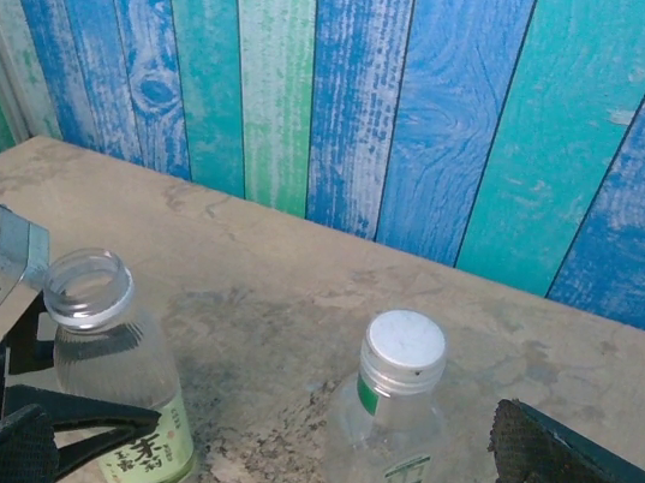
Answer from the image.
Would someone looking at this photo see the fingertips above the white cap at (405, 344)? no
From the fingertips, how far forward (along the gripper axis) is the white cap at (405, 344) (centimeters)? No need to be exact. 11
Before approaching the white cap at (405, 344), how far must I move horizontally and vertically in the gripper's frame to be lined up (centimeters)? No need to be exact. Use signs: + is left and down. [-6, 6]
